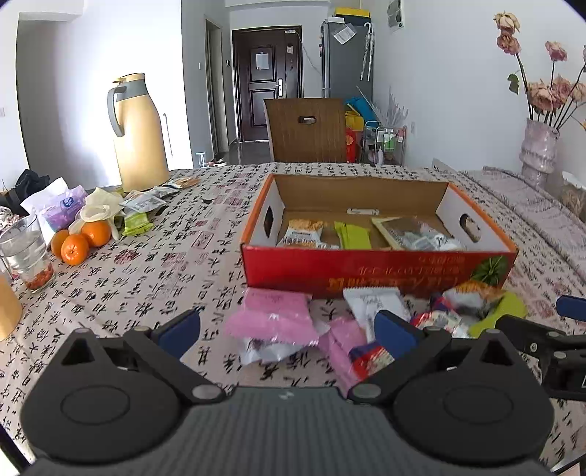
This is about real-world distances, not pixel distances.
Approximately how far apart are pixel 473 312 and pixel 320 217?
0.296 metres

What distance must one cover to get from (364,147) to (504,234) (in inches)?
88.59

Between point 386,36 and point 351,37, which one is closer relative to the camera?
point 386,36

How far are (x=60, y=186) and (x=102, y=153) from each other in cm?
289.8

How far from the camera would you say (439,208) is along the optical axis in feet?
1.471

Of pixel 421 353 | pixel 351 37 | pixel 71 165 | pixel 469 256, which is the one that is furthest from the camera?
pixel 71 165

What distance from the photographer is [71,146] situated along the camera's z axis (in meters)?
2.471

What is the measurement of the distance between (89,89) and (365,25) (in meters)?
3.197

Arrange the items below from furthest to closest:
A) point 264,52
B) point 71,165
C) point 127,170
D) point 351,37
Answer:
1. point 264,52
2. point 71,165
3. point 351,37
4. point 127,170

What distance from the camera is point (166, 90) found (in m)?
2.257

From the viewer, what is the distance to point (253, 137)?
176.33 inches

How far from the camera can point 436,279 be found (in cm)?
26.8

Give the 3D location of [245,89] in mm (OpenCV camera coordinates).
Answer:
(-728, -2672, 4140)

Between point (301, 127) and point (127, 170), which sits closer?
point (127, 170)

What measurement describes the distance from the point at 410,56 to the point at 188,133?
220.5 centimetres

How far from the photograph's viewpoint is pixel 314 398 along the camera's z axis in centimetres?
5.7

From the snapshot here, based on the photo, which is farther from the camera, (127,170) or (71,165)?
(71,165)

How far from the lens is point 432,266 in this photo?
0.848ft

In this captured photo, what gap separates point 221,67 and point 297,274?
419.8cm

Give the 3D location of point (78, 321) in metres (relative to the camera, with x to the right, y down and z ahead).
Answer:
(-0.258, 0.094, 0.256)

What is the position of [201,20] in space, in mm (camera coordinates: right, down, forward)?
(-1046, -2717, 2349)

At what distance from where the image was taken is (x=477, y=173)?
2.299ft

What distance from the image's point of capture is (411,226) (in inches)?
14.92
